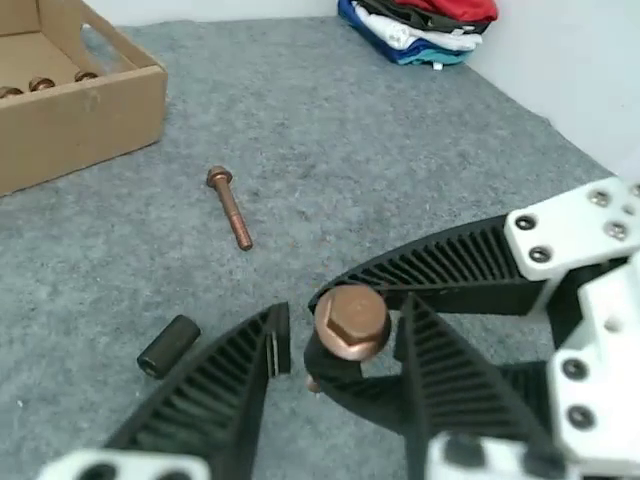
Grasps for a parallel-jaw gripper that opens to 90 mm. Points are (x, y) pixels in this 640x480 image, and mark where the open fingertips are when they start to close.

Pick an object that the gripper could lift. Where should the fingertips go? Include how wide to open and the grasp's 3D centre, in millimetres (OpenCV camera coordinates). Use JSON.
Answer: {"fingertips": [[207, 211], [251, 208]], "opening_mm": 34, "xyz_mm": [-66, -22, 337]}

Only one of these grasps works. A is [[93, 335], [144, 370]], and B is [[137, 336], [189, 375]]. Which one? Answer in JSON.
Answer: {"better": "B", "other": "finger_hits_object"}

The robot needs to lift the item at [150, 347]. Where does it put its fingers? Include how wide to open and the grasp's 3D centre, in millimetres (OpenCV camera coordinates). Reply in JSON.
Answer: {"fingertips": [[144, 329], [197, 367]], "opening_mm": 38, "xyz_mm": [-84, 61, 257]}

